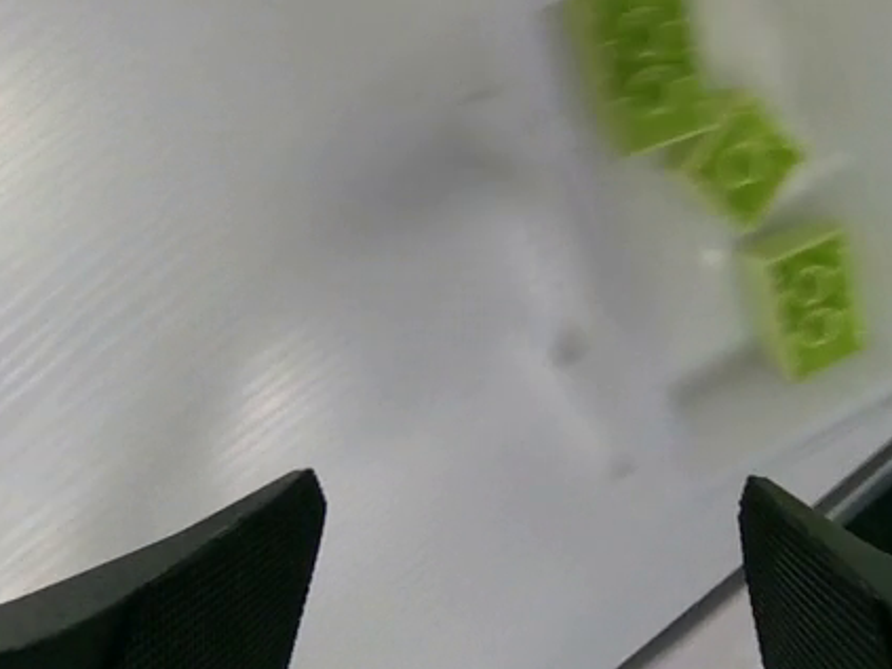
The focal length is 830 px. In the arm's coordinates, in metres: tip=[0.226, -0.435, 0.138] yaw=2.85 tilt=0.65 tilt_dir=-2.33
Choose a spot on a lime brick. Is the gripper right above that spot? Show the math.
Lime brick: at (743, 161)
Spot straight below the gripper: (417, 331)
Error right in the image ≈ 0.102 m
Error up in the image ≈ 0.053 m
Image right, in the arm's axes = (cos(yaw), sin(yaw)) = (cos(2.85), sin(2.85)) = (-0.958, 0.287)
Image up, in the arm's axes = (-sin(yaw), cos(yaw)) = (-0.287, -0.958)
Move = error right × image right + error up × image up = 0.102 × (-0.958, 0.287) + 0.053 × (-0.287, -0.958) = (-0.113, -0.022) m
Target = tip + move = (0.226, -0.435) + (-0.113, -0.022) = (0.113, -0.457) m
Distance to move = √((-0.113)² + (-0.022)²) = 0.115 m
Lined up (within 0.02 m)? 0.115 ≥ 0.02, so no
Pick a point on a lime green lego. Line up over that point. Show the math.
Lime green lego: at (800, 288)
Spot straight below the gripper: (417, 331)
Error right in the image ≈ 0.127 m
Error up in the image ≈ 0.010 m
Image right, in the arm's axes = (cos(yaw), sin(yaw)) = (cos(2.85), sin(2.85)) = (-0.958, 0.287)
Image up, in the arm's axes = (-sin(yaw), cos(yaw)) = (-0.287, -0.958)
Move = error right × image right + error up × image up = 0.127 × (-0.958, 0.287) + 0.010 × (-0.287, -0.958) = (-0.125, 0.027) m
Target = tip + move = (0.226, -0.435) + (-0.125, 0.027) = (0.101, -0.408) m
Distance to move = √((-0.125)² + 0.027²) = 0.128 m
Lined up before moving (within 0.02 m)? 0.128 ≥ 0.02, so no
